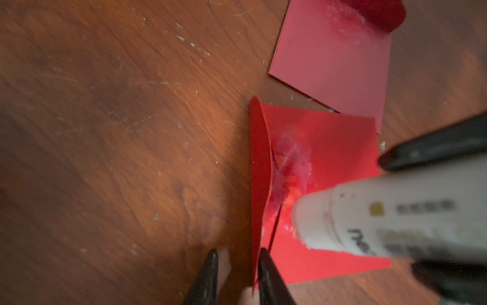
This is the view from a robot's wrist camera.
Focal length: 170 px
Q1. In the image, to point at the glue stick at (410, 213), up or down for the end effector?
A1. up

